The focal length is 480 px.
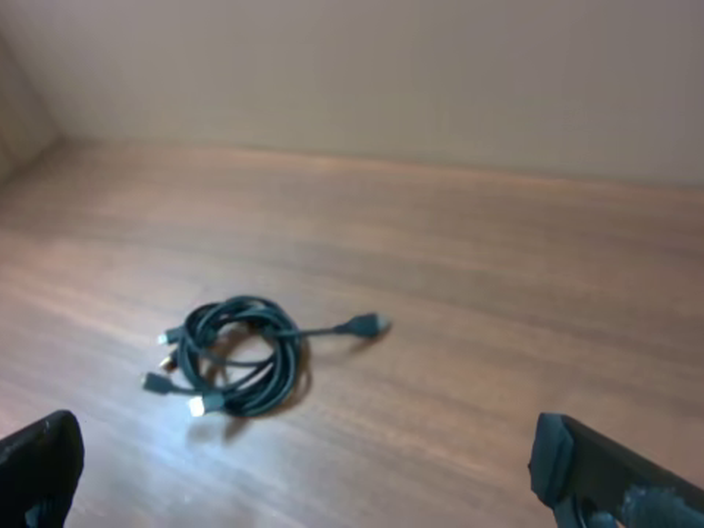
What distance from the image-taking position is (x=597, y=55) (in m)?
0.482

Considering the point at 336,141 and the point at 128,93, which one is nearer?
the point at 336,141

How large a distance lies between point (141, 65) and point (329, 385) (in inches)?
24.36

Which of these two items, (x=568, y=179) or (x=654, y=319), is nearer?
(x=654, y=319)

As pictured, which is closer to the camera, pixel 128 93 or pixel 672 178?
pixel 672 178

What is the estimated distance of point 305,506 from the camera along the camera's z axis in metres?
0.355

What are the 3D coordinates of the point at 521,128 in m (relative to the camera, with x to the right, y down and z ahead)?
(0.194, -0.157, 0.564)

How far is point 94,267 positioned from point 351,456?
443 mm

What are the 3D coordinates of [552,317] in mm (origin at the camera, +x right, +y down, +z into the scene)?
(178, 48, 440)

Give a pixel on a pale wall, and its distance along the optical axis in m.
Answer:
[439, 74], 0.558 m

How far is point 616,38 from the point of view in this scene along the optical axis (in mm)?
465

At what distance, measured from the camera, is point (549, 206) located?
54.6 cm

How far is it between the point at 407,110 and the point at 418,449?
16.22 inches

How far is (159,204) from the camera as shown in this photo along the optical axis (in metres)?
0.696

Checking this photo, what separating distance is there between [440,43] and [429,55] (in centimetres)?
1.9

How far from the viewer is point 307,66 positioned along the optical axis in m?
0.621

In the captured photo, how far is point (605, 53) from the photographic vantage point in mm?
478

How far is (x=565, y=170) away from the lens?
0.579 metres
